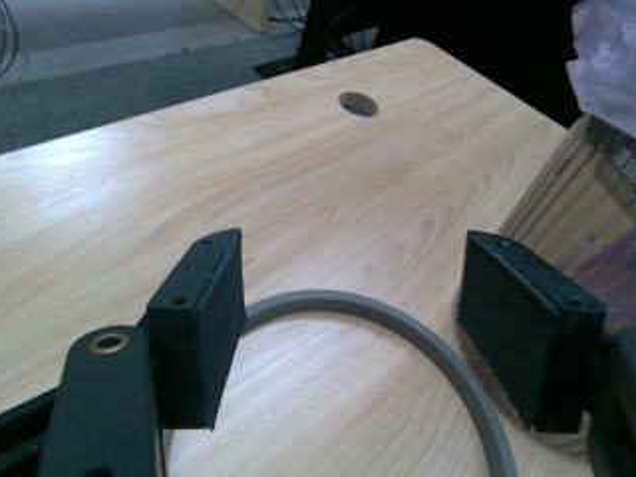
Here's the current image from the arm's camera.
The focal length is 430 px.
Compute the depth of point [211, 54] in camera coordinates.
69.1 inches
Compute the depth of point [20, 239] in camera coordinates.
11.4 inches
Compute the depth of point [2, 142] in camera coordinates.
46.9 inches
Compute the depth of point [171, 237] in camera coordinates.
12.6 inches
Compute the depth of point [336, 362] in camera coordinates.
11.3 inches
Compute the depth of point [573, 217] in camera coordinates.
9.0 inches
